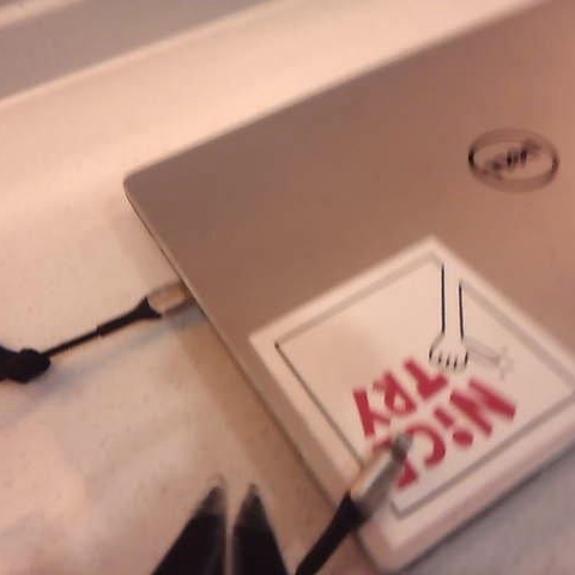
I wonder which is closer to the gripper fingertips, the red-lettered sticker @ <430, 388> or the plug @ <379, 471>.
the plug
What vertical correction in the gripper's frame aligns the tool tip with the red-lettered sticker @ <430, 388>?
0.042 m down
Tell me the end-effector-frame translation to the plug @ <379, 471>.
0.038 m right, 0.051 m down, 0.055 m forward
